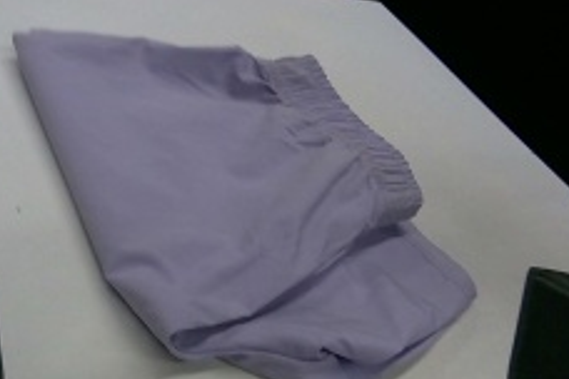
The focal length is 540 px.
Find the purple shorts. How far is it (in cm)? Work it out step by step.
Pixel: (243, 205)
Opposite edges: (89, 33), (389, 371)
Apparent span = √((389 - 89)² + (371 - 33)²) = 452 px
Real span ≈ 24.4 cm
Distance = focal length · real span / apparent span = 540 · 24.4 / 452 = 29.2 cm
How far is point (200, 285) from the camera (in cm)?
23.3
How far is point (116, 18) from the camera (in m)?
0.376
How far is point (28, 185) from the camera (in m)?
0.250
